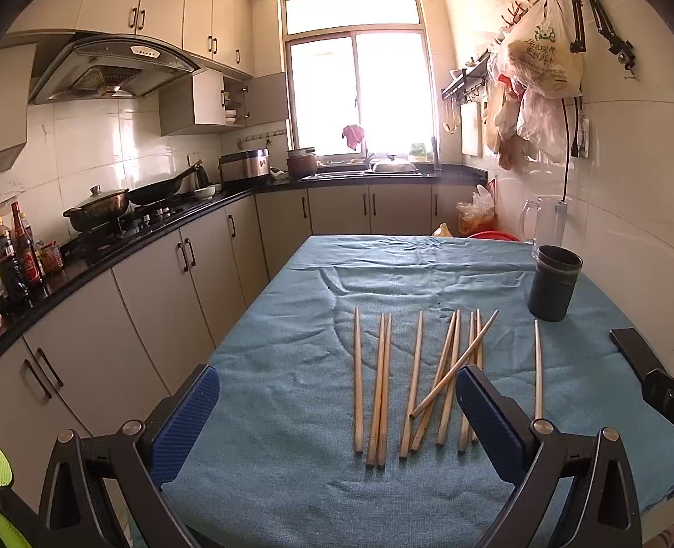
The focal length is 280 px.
Looking at this photo, what's the depth of point [358, 106]?
(A) 75.4 in
(B) 42.6 in
=> (A) 75.4 in
Tell me if point [146, 252] is nearer to the camera than 58 in.
(A) No
(B) Yes
=> (B) Yes
Of the two, point [183, 281] and point [210, 280], which is closest to the camera?
(A) point [210, 280]
(B) point [183, 281]
=> (B) point [183, 281]
